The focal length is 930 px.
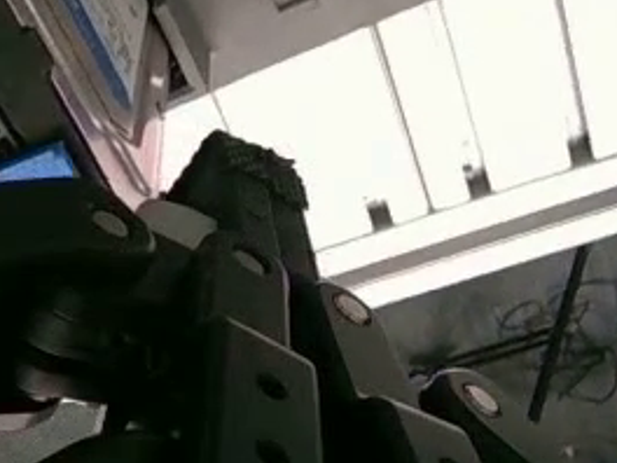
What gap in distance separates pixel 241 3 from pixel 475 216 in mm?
132

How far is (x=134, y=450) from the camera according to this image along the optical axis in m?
0.09

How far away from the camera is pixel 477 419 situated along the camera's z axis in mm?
117

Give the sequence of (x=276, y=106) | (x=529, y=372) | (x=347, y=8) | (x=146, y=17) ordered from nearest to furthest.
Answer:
(x=146, y=17)
(x=347, y=8)
(x=276, y=106)
(x=529, y=372)

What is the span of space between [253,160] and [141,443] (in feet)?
0.26

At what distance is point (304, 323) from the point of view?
0.12m

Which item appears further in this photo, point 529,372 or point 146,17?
point 529,372

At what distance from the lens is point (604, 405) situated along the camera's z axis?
5.172 feet

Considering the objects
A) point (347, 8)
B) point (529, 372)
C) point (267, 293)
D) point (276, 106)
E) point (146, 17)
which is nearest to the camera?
point (267, 293)

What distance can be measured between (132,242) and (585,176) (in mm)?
300

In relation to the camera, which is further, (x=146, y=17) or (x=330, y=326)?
(x=146, y=17)

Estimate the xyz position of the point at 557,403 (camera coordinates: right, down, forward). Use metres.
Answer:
(0.399, 0.279, 1.566)

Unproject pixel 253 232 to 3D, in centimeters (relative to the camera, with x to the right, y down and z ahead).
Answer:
(-0.8, 0.0, 13.7)

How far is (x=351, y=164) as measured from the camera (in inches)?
14.55

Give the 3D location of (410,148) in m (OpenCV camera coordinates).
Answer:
(0.038, -0.032, 0.368)

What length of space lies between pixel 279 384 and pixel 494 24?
27.4 cm

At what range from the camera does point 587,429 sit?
1.60 meters

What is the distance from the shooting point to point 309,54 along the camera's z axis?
0.34 metres

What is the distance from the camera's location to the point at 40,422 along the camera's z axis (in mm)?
103

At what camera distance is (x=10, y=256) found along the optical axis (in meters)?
0.10

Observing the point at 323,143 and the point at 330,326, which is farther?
the point at 323,143

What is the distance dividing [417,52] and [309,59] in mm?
39

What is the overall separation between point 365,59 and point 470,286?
1116 mm
